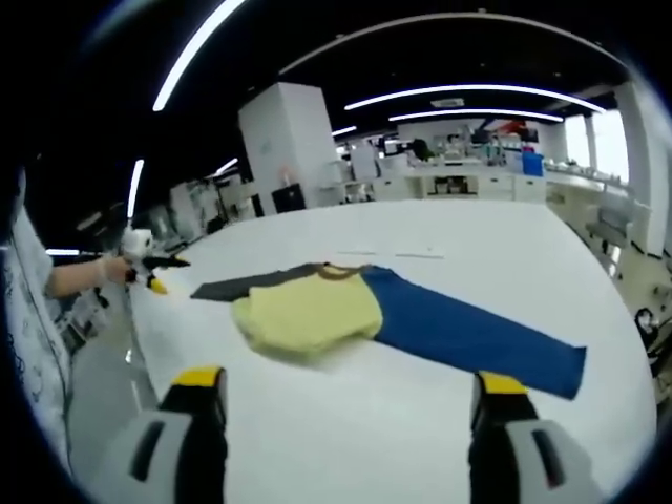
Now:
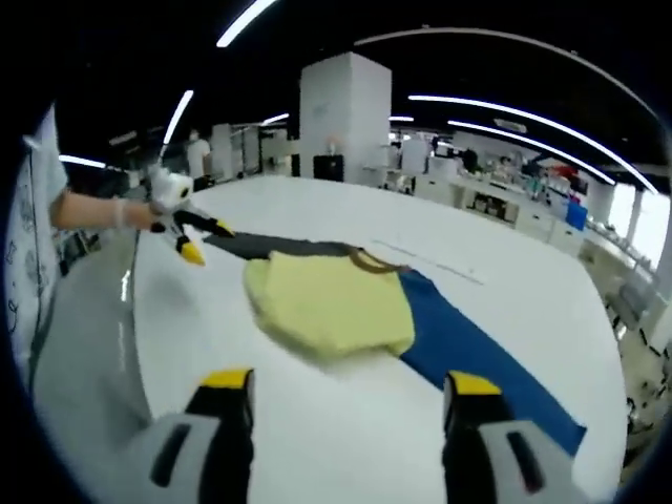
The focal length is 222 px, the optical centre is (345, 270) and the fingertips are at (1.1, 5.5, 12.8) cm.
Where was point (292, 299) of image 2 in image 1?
[274, 320]
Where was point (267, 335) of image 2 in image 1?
[260, 354]
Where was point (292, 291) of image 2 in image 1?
[273, 313]
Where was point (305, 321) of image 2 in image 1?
[286, 333]
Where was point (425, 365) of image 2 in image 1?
[399, 340]
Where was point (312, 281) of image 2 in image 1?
[287, 301]
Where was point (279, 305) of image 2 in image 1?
[264, 326]
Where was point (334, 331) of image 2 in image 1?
[311, 333]
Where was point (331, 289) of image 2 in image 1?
[304, 302]
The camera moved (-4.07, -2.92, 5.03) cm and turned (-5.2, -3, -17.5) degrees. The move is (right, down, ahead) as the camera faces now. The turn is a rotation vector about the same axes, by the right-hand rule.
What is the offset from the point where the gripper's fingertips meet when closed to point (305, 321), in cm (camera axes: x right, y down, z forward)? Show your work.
In image 1: (286, 333)
Lens distortion: small
Without the rotation = (286, 333) rotated by (5.2, 3, 17.5) degrees = (286, 293)
Shift in y = 293 - 321 = -28 px
Pixels from centre = 293 - 270 = 23 px
Depth = (focal length * move down - pixels from centre * move ahead) / shift = (222 * (-2.92) - 23 * 5.03) / (-28) = (-648.24 - 115.69) / (-28) = -763.93 / (-28) = 27.3 cm
Right of the camera: about -5.1 cm
Down from the camera: about 6.5 cm
From the fingertips = (right, down, depth) - fingertips = (-5.1, 6.5, 27.3) - (1.1, 5.5, 12.8) = (-6.2, 1.0, 14.5) cm
Is that point where the fingertips would close? no
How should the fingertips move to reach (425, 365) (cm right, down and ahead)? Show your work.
In image 1: (399, 340)
Lens distortion: too large to triangulate
Depth by eye: about 25.0 cm
Right of the camera: about 10.1 cm
Down from the camera: about 12.1 cm
From the fingertips = (right, down, depth) - fingertips = (10.1, 12.1, 25.0) - (1.1, 5.5, 12.8) = (9.0, 6.6, 12.2) cm
Is that point where the fingertips would close? no
